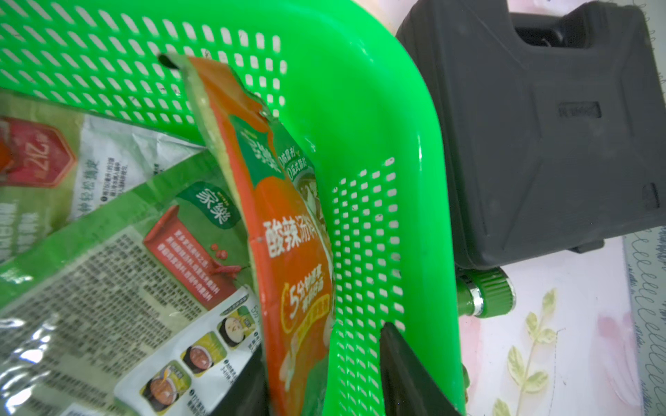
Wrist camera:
Prompt: Suppose the image were accidentally flipped left-to-right. On which side of centre would the black case at pixel 551,113 then be, right or left?
Response: Left.

Prompt: Suppose a fan blew on the black case at pixel 551,113 from the side that faces the centre of the picture. Which way would it get pushed, right or left?
Response: Right.

